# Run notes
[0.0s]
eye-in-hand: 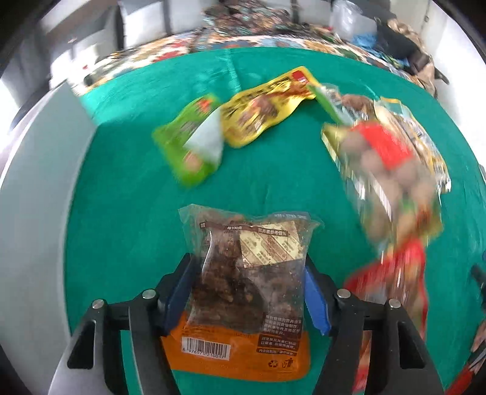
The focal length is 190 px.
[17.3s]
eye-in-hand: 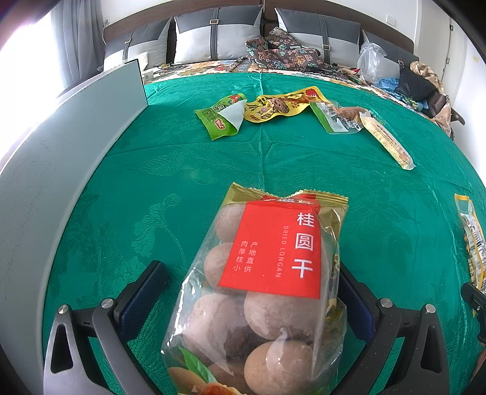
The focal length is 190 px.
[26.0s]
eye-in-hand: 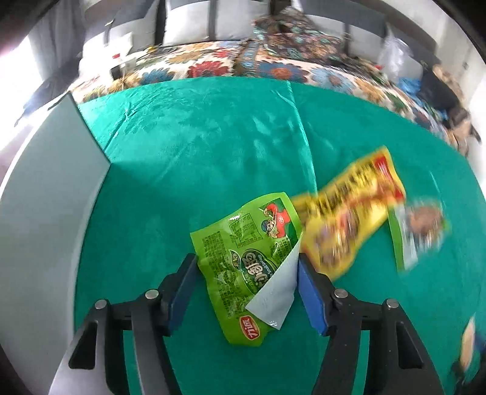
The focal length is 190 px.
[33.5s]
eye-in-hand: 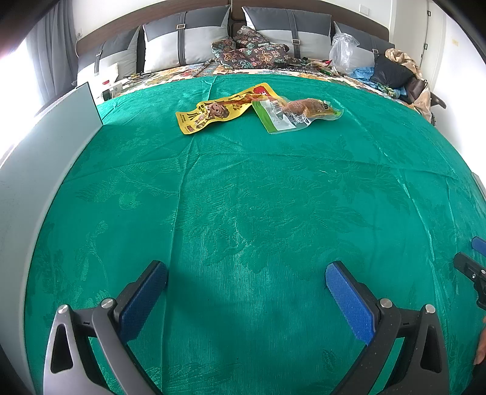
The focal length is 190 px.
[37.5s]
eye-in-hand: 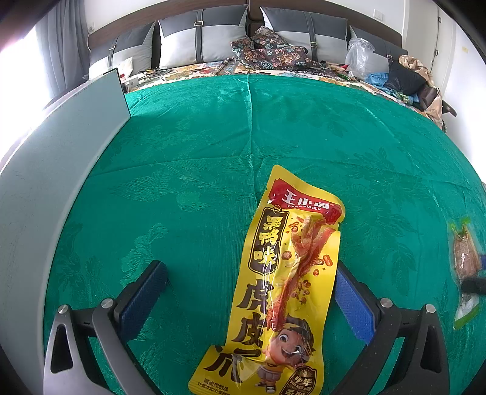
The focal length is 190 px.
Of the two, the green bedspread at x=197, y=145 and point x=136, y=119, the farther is point x=136, y=119.
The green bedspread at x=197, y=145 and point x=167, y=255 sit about 121 millimeters from each other.
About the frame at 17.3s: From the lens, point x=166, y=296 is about 100 millimeters away.
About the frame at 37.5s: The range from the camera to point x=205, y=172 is 162 millimeters.
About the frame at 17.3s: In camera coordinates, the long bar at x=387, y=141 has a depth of 182 millimeters.
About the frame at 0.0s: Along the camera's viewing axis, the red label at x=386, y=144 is 108 millimeters out.
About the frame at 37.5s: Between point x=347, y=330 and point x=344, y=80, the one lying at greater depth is point x=344, y=80.
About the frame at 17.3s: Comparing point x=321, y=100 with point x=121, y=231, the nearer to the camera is point x=121, y=231.
